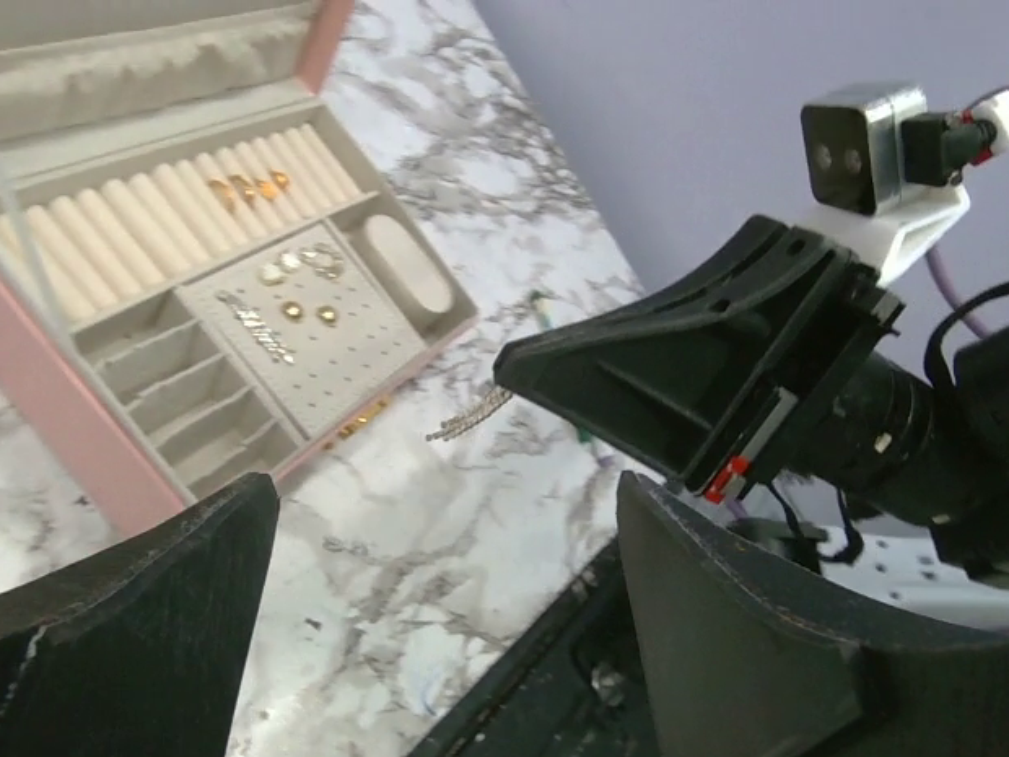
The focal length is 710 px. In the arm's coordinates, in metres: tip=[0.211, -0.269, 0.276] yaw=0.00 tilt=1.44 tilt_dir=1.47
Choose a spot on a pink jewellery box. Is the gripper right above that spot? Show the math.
Pink jewellery box: at (196, 292)
Going straight down, the gripper lands at: (122, 666)
Gap right in the picture ≈ -0.023 m (as if seen from straight overhead; perspective puts the point's pixel right of the landing spot)
Gap up in the picture ≈ 0.161 m
Picture right, in the arm's axes = (cos(yaw), sin(yaw)) = (cos(0.00), sin(0.00)) = (1.000, 0.000)
Picture up, in the arm's axes = (-sin(yaw), cos(yaw)) = (0.000, 1.000)
Move = gap right · picture right + gap up · picture up = -0.023 · (1.000, 0.000) + 0.161 · (0.000, 1.000) = (-0.023, 0.161) m
Goal = tip + move = (0.211, -0.269) + (-0.023, 0.161) = (0.188, -0.108) m
Distance to move = √((-0.023)² + 0.161²) = 0.163 m
Lined up (within 0.02 m)? 0.163 ≥ 0.02, so no
